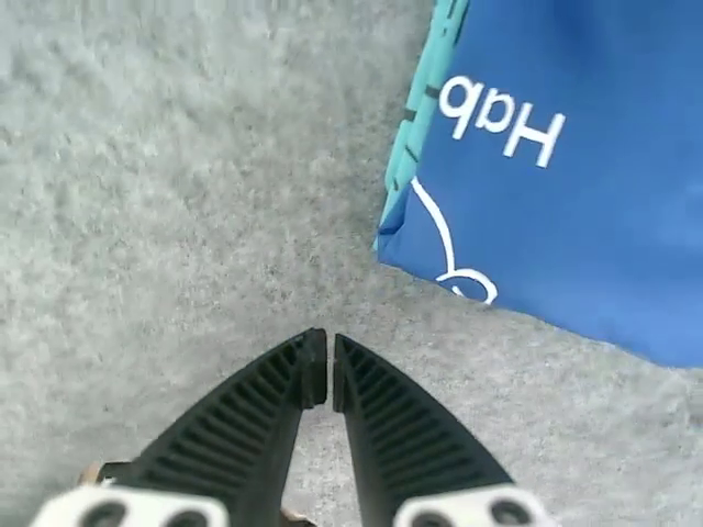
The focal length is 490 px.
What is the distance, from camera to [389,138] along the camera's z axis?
0.688 ft

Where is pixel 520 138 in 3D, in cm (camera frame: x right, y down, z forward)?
(5.7, -4.5, 18.0)

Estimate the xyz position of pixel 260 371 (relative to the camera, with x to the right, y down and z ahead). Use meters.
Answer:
(-0.023, 0.025, 0.113)

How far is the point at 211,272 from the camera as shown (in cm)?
23.1

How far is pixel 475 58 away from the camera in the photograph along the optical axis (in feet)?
0.549

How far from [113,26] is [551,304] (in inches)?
8.03

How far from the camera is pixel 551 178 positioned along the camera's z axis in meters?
0.185

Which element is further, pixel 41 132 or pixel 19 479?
pixel 19 479

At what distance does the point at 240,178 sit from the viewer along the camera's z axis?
21.5 cm

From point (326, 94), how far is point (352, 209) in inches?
1.94

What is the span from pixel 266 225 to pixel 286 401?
0.128m

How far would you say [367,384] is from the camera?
11.2cm

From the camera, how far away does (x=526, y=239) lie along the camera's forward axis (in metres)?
0.189

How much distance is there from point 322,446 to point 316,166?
151mm

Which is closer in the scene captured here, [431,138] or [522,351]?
[431,138]

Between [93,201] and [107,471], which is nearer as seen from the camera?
[93,201]

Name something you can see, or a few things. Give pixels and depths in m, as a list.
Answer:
- folded blue shirt (571, 177): 0.186 m

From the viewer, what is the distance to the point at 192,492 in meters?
0.079
